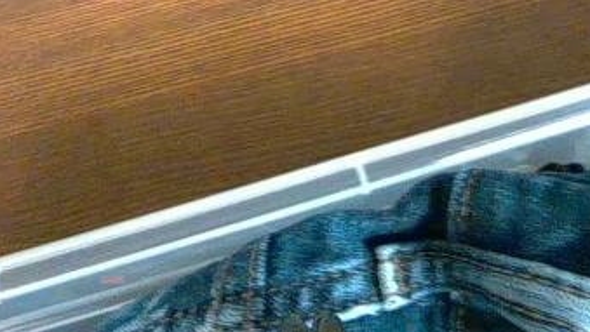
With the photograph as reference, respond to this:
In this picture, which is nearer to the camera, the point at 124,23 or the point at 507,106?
the point at 507,106

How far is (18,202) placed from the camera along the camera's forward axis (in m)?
0.268

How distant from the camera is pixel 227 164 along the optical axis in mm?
265

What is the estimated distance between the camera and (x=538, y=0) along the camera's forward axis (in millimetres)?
275

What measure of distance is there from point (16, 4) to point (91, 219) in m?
0.122

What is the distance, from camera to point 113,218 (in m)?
0.263

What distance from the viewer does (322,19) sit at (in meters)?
0.280

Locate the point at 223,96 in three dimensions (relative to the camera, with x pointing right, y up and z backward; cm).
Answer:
(-3.4, 3.4, -27.3)

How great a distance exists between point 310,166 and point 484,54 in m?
0.101

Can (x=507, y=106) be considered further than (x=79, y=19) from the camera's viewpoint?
No

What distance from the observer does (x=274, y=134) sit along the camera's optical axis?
0.877ft

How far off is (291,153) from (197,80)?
2.33 inches

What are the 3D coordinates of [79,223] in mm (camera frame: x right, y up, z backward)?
(-98, -26, -263)

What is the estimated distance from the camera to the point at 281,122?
0.881 ft

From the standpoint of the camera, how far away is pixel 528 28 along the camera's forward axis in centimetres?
27.2

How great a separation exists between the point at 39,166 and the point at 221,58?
0.329 feet

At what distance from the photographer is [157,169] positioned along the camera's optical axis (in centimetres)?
26.7

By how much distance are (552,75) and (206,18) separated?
17.2 cm

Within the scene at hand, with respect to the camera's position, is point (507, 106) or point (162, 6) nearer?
point (507, 106)

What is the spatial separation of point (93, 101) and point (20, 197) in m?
0.056

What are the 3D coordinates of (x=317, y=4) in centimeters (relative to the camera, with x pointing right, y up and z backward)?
(1.2, 8.2, -28.2)
